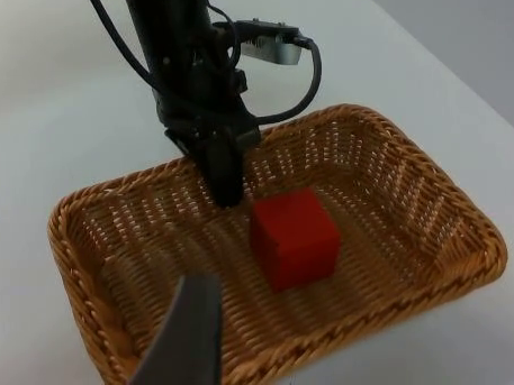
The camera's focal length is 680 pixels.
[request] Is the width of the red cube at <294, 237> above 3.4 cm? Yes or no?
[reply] Yes.
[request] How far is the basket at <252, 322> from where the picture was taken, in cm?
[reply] 51.3 cm.
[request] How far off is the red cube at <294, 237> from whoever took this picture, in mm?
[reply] 503 mm.
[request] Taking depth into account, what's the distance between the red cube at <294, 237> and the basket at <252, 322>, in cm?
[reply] 7.3 cm.
